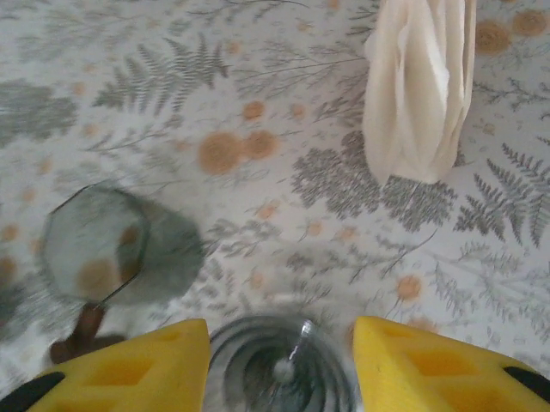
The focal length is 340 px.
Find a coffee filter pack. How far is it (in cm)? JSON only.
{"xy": [419, 90], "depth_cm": 22.3}
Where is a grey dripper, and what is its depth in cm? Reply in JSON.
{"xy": [278, 373], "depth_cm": 27.6}
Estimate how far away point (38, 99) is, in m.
0.386
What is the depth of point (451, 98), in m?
0.217
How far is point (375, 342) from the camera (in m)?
0.075
